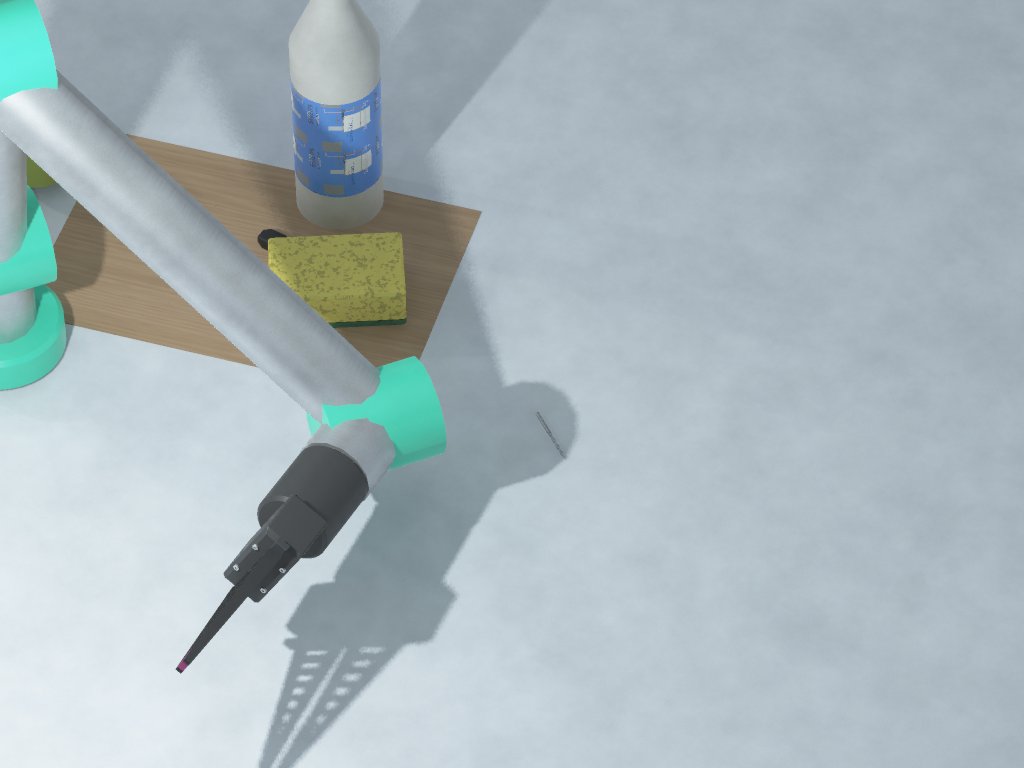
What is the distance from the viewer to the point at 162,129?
3444 mm

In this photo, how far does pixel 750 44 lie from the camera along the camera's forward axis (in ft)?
11.551

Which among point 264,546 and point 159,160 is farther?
point 159,160

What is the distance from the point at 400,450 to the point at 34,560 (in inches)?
12.34

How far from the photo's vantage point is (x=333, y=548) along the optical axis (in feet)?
10.264

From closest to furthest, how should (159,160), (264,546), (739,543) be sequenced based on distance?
(264,546) → (739,543) → (159,160)

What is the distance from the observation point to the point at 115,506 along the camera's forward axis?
10.355ft

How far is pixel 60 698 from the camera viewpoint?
119.18 inches

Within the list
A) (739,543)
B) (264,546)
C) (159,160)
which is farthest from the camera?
(159,160)

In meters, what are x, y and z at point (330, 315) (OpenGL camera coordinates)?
(-0.152, 0.058, -3.273)

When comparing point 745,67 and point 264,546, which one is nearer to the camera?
point 264,546

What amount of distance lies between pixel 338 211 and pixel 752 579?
514 mm

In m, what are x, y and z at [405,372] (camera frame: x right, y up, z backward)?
(-0.084, 0.009, -3.066)

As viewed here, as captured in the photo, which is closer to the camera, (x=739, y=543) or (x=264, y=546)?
(x=264, y=546)

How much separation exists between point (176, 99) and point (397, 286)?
0.335 metres

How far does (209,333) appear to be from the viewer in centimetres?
328.1

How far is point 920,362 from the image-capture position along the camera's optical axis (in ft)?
10.714

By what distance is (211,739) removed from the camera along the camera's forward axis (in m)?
3.002

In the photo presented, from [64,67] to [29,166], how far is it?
7.00 inches

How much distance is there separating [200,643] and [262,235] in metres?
0.559

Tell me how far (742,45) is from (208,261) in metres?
0.725

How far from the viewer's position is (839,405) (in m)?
3.233

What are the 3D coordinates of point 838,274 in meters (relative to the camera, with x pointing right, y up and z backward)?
(0.279, 0.094, -3.332)
